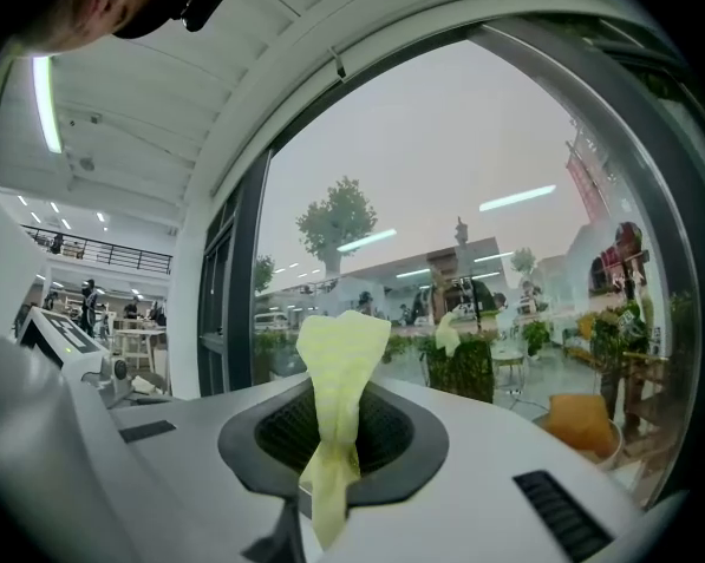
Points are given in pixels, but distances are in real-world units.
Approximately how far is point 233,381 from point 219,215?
1.40 metres

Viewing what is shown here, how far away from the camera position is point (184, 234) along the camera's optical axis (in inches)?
53.03

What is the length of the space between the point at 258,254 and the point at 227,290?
0.956ft

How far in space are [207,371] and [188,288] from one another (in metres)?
0.80

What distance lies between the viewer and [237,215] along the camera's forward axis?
3.024 ft

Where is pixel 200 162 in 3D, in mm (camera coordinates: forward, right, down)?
(1220, -1501, -1198)

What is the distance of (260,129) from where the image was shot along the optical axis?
99.9 cm

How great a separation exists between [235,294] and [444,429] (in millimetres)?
1022

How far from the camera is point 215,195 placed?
148.9 cm

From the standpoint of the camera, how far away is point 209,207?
4.983 feet

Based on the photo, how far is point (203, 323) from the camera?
126.7 centimetres

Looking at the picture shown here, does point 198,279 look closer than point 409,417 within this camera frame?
No

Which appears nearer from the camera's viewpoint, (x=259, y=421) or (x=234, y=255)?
(x=259, y=421)

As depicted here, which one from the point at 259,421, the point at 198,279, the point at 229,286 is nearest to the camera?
the point at 259,421

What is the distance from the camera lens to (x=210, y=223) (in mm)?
1438

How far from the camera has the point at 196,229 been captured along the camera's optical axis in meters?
1.43

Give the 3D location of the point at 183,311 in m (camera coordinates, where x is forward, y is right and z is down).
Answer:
(1.243, -1.556, 0.275)
